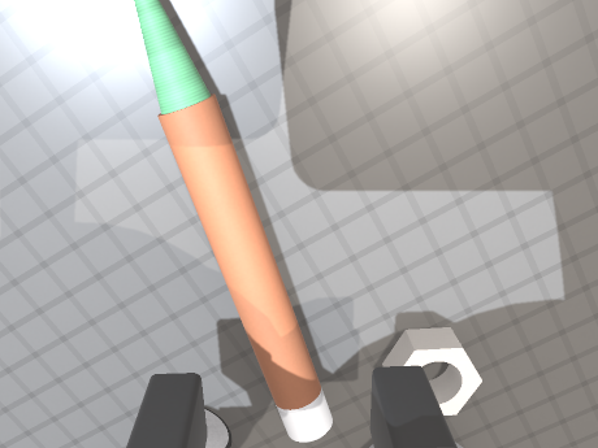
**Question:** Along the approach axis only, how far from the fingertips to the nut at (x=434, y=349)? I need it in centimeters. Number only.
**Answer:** 2.6

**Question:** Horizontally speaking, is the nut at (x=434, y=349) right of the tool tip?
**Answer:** Yep

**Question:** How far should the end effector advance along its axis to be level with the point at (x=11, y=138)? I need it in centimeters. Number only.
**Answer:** 3.4

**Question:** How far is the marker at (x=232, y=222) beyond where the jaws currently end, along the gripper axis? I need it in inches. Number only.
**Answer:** 0.9

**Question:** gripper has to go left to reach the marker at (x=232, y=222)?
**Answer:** Yep

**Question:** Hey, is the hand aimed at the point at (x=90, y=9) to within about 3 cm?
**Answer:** Nope

